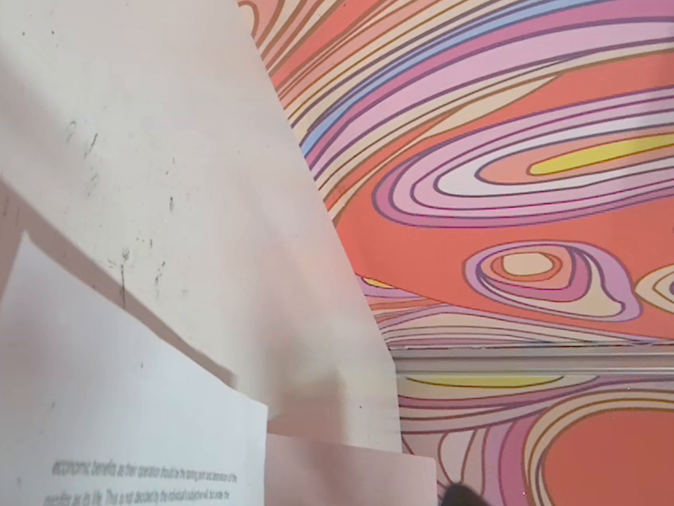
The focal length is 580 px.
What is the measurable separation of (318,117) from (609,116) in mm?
227

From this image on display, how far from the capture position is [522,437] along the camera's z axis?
3.193 feet

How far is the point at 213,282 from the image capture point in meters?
0.26

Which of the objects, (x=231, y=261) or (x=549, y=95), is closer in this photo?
(x=231, y=261)

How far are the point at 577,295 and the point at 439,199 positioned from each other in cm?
29.9

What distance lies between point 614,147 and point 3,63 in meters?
0.56

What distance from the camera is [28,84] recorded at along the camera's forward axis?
13.7cm

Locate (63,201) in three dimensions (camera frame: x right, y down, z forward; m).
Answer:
(-0.075, -0.013, 0.149)

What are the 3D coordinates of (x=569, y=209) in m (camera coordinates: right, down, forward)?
(0.214, -0.044, 0.679)

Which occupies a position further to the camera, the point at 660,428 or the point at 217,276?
the point at 660,428

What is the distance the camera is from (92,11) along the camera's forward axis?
17.3 cm

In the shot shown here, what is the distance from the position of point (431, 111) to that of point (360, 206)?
0.473 feet

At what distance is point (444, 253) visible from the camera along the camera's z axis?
744mm

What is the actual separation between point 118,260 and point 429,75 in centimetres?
36.0

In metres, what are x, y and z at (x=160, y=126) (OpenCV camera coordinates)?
(-0.068, -0.046, 0.217)

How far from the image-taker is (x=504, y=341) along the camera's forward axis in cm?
98.7

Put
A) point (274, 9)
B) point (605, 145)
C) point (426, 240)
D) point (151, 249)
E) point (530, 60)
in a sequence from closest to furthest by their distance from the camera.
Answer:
1. point (151, 249)
2. point (274, 9)
3. point (530, 60)
4. point (605, 145)
5. point (426, 240)

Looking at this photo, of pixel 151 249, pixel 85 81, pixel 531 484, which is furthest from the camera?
pixel 531 484

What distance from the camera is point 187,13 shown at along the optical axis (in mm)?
259

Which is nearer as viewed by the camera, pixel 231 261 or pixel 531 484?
pixel 231 261

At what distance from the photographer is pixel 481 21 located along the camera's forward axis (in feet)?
1.45

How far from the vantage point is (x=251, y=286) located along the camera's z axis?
31.4cm

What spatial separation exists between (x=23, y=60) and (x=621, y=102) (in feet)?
1.65
